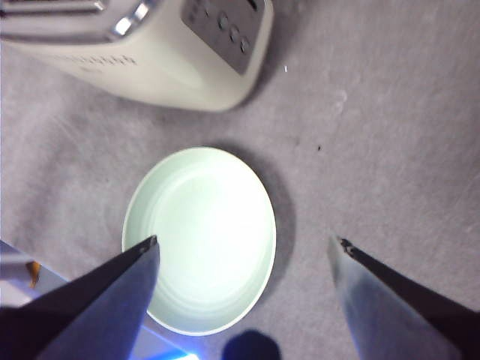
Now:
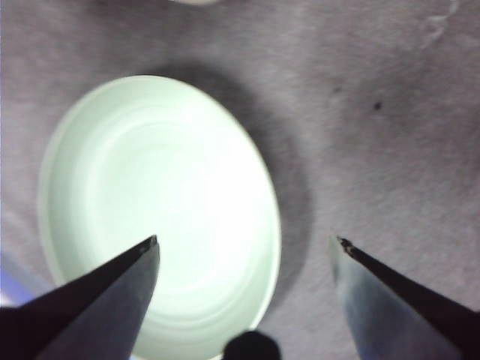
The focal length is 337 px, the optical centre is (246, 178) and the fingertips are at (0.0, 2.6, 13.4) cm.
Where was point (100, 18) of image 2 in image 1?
[162, 126]
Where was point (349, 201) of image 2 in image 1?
[313, 201]
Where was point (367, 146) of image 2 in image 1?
[318, 168]
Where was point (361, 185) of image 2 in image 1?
[318, 191]
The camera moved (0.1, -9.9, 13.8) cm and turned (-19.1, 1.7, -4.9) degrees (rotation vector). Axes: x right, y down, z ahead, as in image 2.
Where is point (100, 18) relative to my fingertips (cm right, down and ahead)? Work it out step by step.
Same point in image 1: (162, 126)
Lens distortion: small
With the camera's turn undone = (162, 126) rotated by (19.1, -1.7, 4.9) degrees = (151, -10)
Shift in x = 151 - 100 = 51 px
Pixels from centre = 151 - 246 = -95 px
Depth = (focal length * move right - pixels from centre * move ahead) / shift = (337 * 0.1 - (-95) * 13.8) / 51 = (33.7 - (-1311)) / 51 = 1344.7 / 51 = 26.4 cm
Right of the camera ~ -11.2 cm
Down from the camera ~ -12.4 cm
Offset = (right, down, depth) - fingertips = (-11.2, -12.4, 26.4) - (0.0, 2.6, 13.4) = (-11.2, -15.0, 13.0) cm
Between the fingers? no
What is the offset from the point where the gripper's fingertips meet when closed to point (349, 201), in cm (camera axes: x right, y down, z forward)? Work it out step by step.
Same point in image 1: (313, 201)
Lens distortion: small
With the camera's turn undone = (313, 201) rotated by (19.1, -1.7, 4.9) degrees = (307, 92)
Shift in y = 92 - 201 = -109 px
Pixels from centre = 92 - 178 = -86 px
Depth = (focal length * move down - pixels from centre * move ahead) / shift = (337 * (-9.9) - (-86) * 13.8) / (-109) = (-3336.3 - (-1186.8)) / (-109) = -2149.5 / (-109) = 19.7 cm
Right of the camera = (x - centre x) * depth / focal length = (349 - 246) * 19.7 / 337 = 6.0 cm
Down from the camera = (y - centre y) * depth / focal length = (201 - 178) * 19.7 / 337 = 1.3 cm
Offset = (right, down, depth) - fingertips = (6.0, 1.3, 19.7) - (0.0, 2.6, 13.4) = (6.0, -1.3, 6.3) cm
Between the fingers? no
